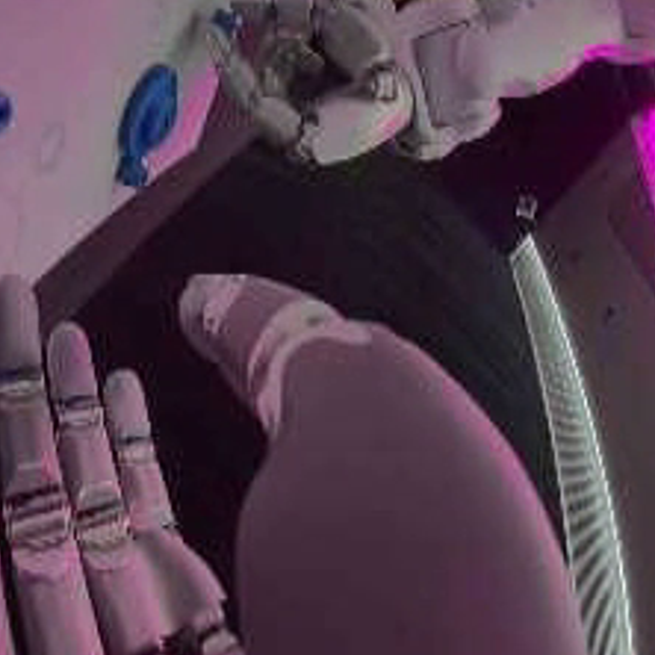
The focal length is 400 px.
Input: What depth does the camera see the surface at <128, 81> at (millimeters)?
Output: 228 millimetres
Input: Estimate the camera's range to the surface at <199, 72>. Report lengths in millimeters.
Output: 337 millimetres
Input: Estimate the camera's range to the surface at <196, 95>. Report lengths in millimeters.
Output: 365 millimetres
